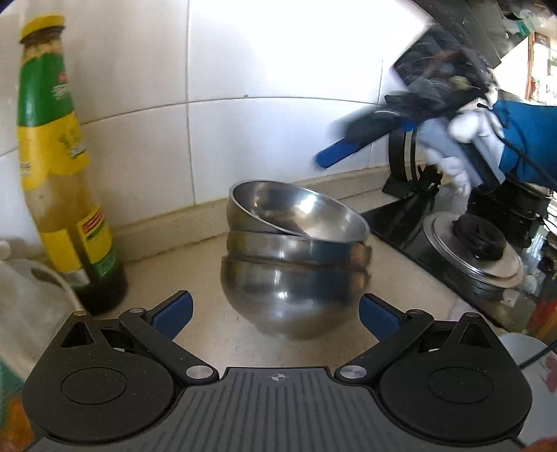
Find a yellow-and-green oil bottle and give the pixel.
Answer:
[62,173]

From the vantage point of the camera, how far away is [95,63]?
174 mm

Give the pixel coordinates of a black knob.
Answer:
(480, 250)

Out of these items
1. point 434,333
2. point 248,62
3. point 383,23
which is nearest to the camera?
point 434,333

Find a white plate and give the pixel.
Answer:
(535, 389)

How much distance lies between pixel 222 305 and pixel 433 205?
390mm

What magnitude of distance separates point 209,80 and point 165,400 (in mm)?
308

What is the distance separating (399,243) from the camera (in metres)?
0.318

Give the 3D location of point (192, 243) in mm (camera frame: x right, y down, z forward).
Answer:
(-107, 13, 315)

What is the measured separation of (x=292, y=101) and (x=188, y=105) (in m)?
0.149

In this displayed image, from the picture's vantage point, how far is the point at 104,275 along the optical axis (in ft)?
0.670

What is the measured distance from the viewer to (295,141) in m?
0.372

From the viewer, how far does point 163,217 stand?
30.0 cm

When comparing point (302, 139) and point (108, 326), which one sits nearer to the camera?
point (108, 326)

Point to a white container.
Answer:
(31, 296)

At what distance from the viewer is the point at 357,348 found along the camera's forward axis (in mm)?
194

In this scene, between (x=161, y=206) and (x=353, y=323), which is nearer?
(x=353, y=323)

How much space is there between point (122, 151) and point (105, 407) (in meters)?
0.275

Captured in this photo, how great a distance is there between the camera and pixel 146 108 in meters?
0.236

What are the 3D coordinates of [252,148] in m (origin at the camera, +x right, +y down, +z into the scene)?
(-0.035, -0.115, 0.338)

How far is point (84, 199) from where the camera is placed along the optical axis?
0.571 feet
